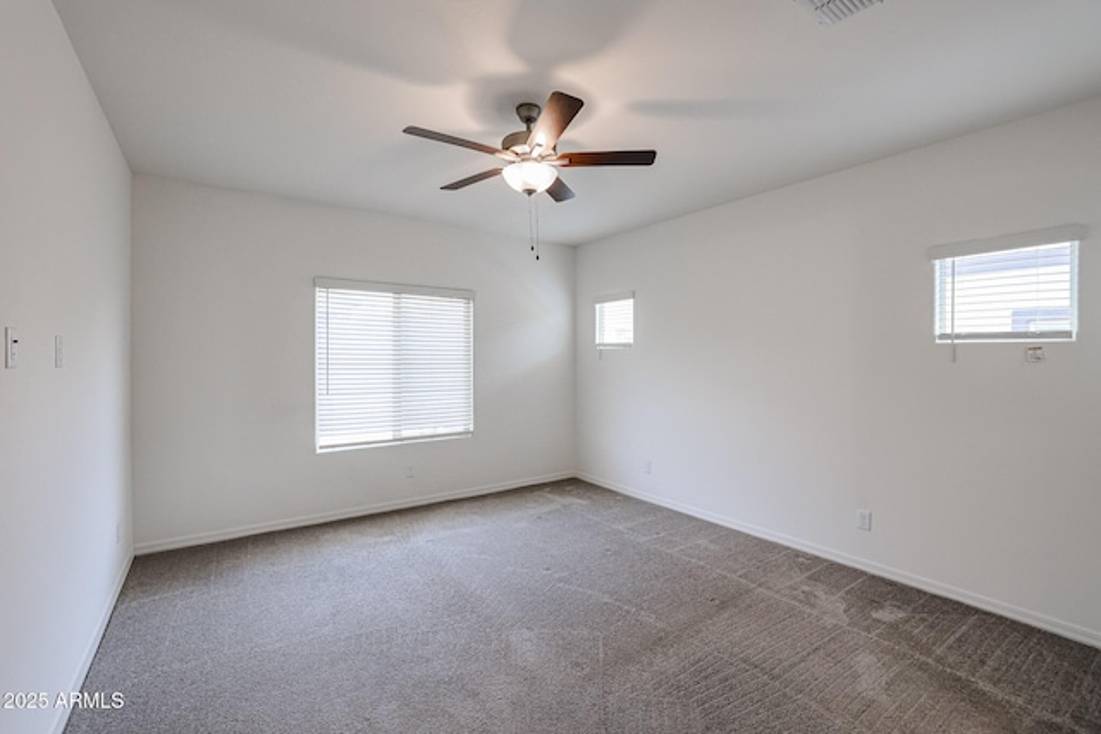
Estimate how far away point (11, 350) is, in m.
1.508
